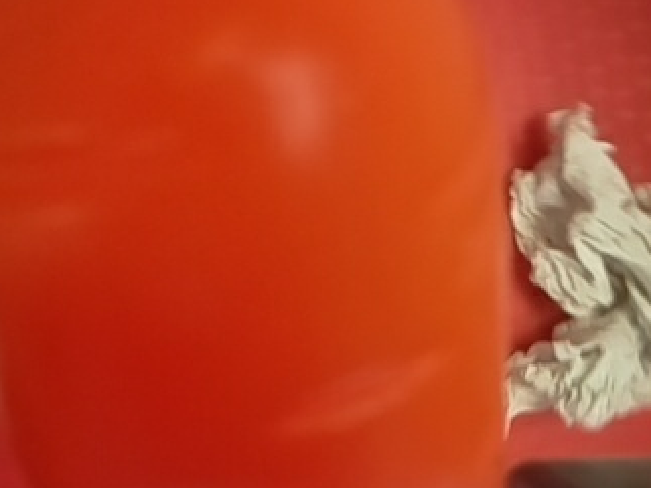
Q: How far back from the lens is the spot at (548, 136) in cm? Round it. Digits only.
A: 18
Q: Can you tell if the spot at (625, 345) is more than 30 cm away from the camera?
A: No
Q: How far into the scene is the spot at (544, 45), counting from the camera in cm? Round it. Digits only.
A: 18
